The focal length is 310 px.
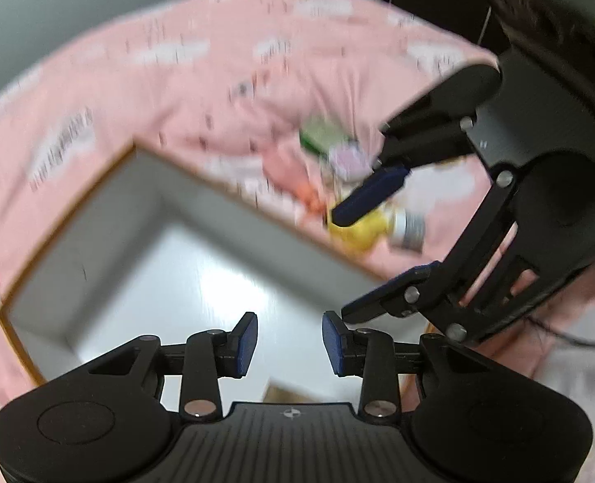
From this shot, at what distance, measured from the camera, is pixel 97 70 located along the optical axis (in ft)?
1.407

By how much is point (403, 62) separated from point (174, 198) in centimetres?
42.7

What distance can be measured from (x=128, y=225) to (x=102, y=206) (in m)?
0.049

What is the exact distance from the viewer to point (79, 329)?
264mm

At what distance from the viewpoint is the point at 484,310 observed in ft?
0.312

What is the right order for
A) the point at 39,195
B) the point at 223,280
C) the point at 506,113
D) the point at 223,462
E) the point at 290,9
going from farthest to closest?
the point at 290,9 > the point at 39,195 > the point at 223,280 > the point at 506,113 > the point at 223,462

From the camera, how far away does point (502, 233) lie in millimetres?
101

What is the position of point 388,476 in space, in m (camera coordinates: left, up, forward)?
(-0.016, -0.039, 0.039)

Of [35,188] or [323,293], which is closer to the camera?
[323,293]

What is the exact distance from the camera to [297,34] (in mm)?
637

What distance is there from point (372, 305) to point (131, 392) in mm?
113

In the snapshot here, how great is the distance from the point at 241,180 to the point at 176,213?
98mm

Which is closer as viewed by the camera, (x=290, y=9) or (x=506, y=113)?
(x=506, y=113)

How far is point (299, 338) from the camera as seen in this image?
0.925ft

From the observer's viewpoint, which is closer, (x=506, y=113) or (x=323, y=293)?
(x=506, y=113)

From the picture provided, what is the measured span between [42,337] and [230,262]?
8.56 inches

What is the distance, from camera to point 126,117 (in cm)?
41.0

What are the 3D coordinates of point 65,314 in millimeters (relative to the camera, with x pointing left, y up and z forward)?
(238, -75, 243)

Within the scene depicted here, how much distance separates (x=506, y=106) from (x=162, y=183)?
0.943ft

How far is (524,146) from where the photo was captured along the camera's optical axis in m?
0.089

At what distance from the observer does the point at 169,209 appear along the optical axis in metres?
0.334

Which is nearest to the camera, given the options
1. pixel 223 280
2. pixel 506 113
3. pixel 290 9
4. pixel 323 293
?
pixel 506 113

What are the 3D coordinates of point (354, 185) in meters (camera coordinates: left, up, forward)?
(-0.069, 0.068, 0.365)
